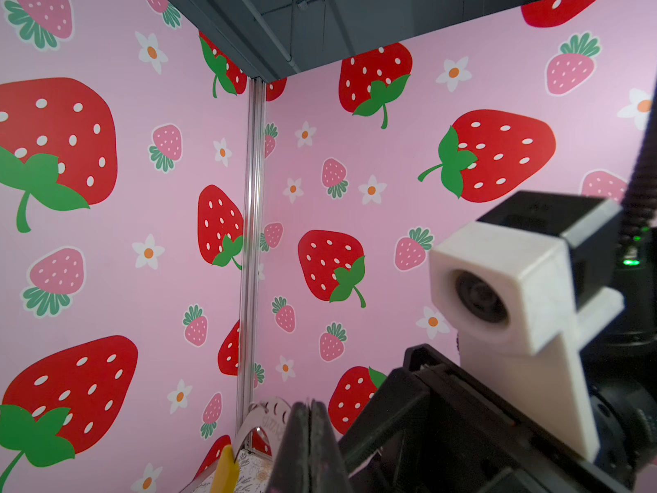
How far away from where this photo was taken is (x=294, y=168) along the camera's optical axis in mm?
744

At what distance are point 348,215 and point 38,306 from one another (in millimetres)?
576

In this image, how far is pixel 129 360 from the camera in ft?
1.567

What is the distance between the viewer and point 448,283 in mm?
105

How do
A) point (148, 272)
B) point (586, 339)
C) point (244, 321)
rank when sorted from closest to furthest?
point (586, 339) < point (148, 272) < point (244, 321)

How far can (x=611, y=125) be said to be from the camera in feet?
1.658

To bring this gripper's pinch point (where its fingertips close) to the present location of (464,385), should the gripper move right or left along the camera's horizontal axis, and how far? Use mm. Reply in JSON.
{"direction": "right", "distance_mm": 71}

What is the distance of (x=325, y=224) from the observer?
699 mm

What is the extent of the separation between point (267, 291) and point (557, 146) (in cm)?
68.7

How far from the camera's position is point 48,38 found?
1.254 ft

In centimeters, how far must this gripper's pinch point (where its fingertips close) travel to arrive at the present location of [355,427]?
3.7

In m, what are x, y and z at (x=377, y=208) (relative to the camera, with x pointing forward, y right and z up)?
(0.647, 0.109, 0.080)

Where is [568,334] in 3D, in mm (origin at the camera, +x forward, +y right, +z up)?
(88, 72, -25)

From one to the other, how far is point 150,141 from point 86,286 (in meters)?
0.273

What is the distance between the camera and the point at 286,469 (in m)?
0.065

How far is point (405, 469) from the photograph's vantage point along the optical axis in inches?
5.13

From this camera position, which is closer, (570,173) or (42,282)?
(42,282)

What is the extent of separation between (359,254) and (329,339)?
0.211m

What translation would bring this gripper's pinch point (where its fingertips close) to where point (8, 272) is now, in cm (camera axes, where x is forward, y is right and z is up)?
(24.3, -41.9, 2.4)

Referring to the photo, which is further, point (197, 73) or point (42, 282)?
point (197, 73)

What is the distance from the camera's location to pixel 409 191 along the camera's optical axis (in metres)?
0.621

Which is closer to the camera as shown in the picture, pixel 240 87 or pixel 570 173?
pixel 570 173

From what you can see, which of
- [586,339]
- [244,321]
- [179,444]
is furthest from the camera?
[244,321]

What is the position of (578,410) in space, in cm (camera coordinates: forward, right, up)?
(9.5, 8.2, -5.1)

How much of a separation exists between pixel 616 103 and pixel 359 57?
1.589 ft

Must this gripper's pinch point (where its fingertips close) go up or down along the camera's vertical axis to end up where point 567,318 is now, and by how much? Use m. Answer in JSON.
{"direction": "up", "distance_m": 0.035}

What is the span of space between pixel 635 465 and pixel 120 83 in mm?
711
